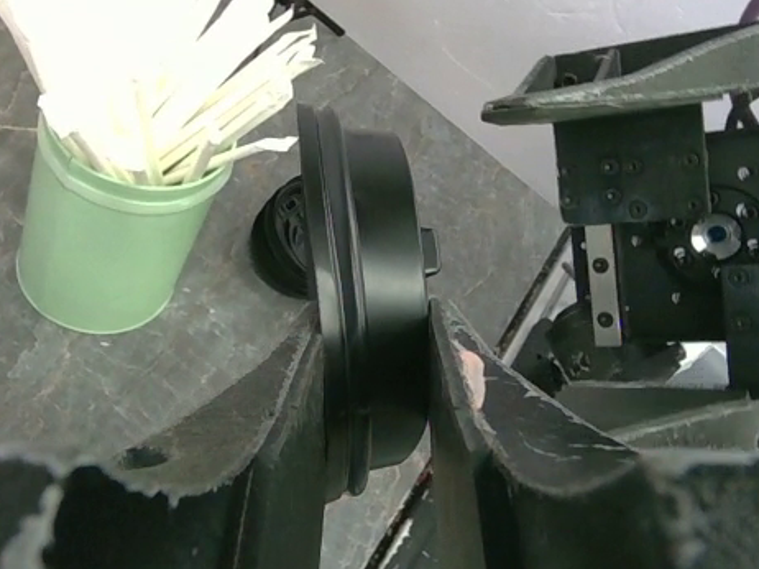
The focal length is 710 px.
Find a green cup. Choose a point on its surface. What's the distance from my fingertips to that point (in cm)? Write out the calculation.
Where the fingertips would meet: at (378, 318), depth: about 14.9 cm
Green cup: at (112, 231), depth: about 38.8 cm
Ahead = object depth - fingertip depth = 38.8 - 14.9 = 23.9 cm
Right of the fingertips: about -14.9 cm
Down from the fingertips: about -1.8 cm
Straight-line distance = sqrt(ahead^2 + right^2 + down^2) = sqrt(23.9^2 + (-14.9)^2 + (-1.8)^2) = 28.2 cm
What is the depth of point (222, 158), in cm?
38.6
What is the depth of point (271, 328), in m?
0.536
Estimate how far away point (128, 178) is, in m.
0.362
